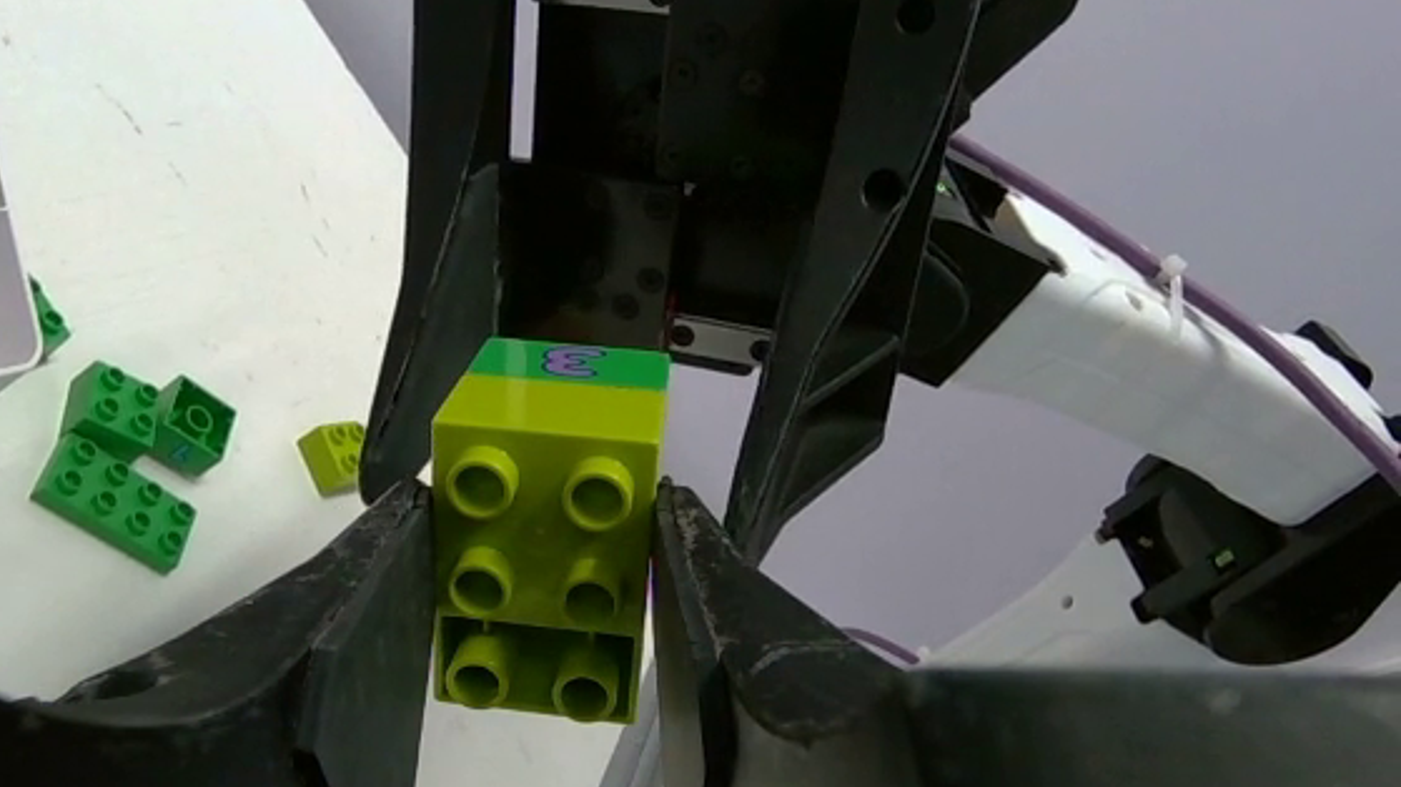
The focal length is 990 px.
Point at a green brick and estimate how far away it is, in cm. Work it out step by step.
Location: (88, 487)
Edge pixels: (49, 464), (186, 542)
Apparent size = √((186 - 49)² + (542 - 464)²) = 158 px
Real size ≈ 6.3 cm
Depth = focal length · real size / apparent size = 990 · 6.3 / 158 = 39.5 cm
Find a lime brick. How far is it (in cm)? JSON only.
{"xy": [545, 459], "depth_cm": 13.4}
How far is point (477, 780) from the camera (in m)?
0.509
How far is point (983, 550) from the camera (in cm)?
82.5
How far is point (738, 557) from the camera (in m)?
0.110
